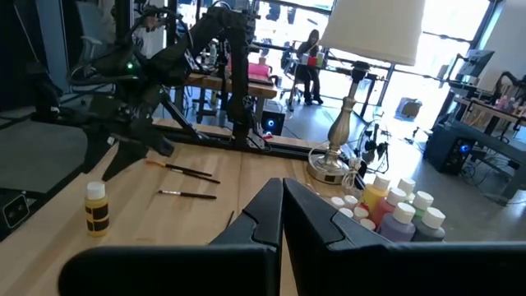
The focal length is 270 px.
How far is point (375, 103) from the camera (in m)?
4.706
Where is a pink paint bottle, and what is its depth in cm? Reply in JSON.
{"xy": [386, 205], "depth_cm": 46.4}
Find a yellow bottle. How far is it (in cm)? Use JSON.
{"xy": [95, 201], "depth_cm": 43.5}
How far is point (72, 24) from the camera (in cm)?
283.2
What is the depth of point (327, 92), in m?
4.713
